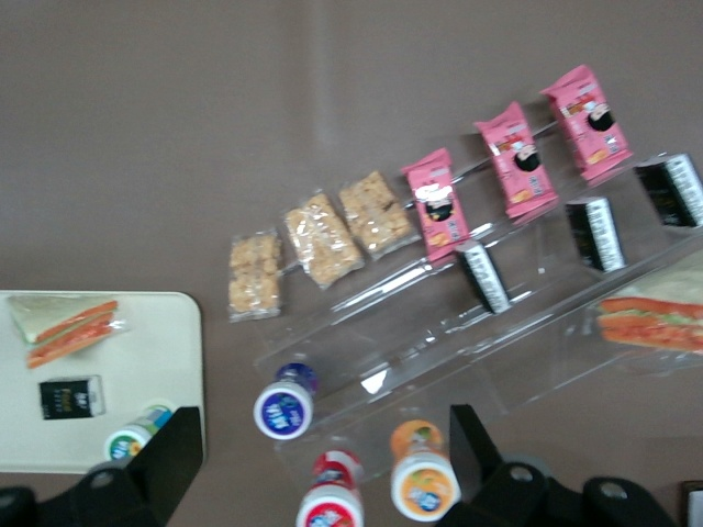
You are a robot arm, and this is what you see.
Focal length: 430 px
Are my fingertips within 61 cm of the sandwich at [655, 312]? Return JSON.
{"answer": true}
